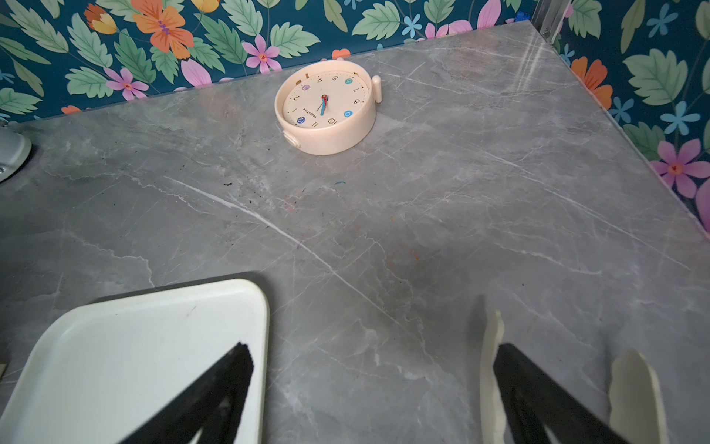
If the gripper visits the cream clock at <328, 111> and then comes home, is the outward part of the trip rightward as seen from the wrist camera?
no
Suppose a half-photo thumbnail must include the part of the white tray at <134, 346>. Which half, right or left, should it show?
left
